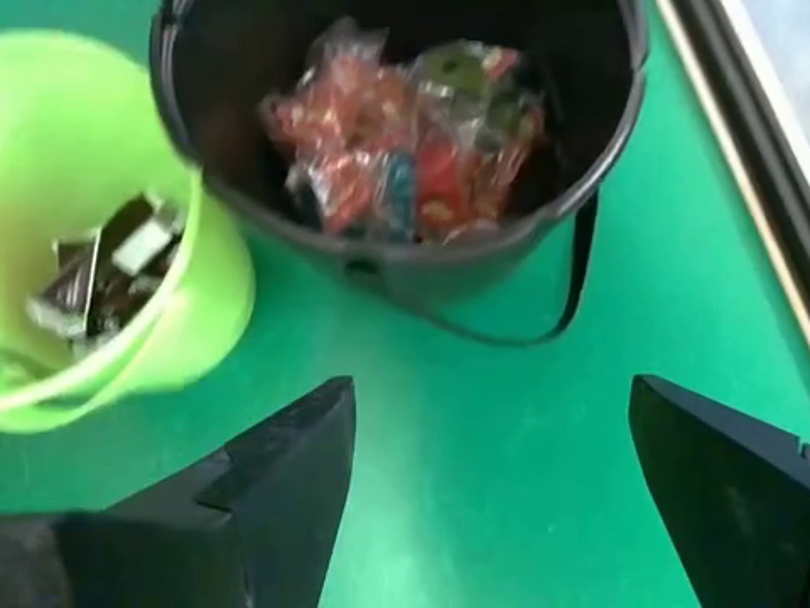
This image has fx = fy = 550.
<question>A crop window starts centred on the image; to bring it closer to the lime green bucket at (32, 141), should it slide left or right?</question>
<answer>left</answer>
<question>Which way, left or right, is the correct direction to pan the camera to centre the lime green bucket at (32, 141)?</question>
<answer>left</answer>
